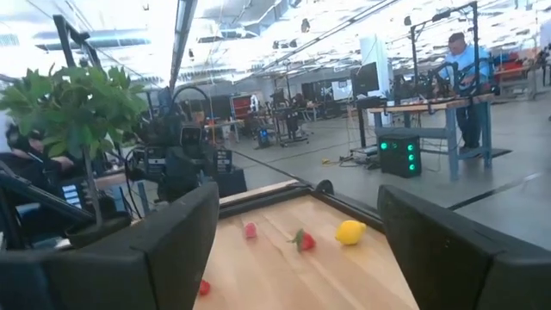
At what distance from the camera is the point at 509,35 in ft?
14.001

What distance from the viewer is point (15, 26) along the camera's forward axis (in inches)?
147.77

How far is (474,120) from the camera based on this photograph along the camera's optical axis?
3.450 m

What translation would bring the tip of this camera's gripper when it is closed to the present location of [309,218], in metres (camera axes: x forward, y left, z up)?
(0.557, -0.070, -0.132)

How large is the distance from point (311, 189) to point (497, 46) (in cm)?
516.3

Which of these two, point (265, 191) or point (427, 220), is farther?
point (265, 191)

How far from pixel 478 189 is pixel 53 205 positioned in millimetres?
3373

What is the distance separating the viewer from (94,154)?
1.728 ft

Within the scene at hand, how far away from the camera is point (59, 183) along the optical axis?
1.803m

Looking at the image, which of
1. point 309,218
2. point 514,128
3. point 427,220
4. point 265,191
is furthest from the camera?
point 514,128

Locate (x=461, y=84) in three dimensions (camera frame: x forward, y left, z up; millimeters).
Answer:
(3360, -2264, 858)

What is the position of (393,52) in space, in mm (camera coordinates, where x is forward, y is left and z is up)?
(4411, -1879, 1643)

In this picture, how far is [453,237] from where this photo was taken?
68 mm

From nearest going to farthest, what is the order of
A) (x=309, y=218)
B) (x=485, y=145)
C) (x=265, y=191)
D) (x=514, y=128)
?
(x=309, y=218) < (x=265, y=191) < (x=485, y=145) < (x=514, y=128)

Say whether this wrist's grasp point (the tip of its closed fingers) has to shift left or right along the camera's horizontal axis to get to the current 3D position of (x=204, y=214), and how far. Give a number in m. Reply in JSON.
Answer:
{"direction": "left", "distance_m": 0.034}

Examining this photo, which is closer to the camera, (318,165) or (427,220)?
(427,220)

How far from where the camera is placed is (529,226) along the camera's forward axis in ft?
6.697

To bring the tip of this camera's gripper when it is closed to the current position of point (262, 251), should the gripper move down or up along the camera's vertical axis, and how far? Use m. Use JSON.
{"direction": "down", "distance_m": 0.170}

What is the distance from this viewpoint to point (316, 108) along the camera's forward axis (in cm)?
526.0

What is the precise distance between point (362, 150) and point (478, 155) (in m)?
1.537

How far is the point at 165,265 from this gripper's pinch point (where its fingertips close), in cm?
5.7

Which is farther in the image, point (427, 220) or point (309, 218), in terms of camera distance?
point (309, 218)

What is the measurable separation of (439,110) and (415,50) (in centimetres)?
91.4

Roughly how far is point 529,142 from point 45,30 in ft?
22.885

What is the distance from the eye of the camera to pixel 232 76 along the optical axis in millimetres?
5145

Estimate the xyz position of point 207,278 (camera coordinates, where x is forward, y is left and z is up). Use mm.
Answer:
(485, 119, -215)

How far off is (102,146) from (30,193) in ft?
0.852
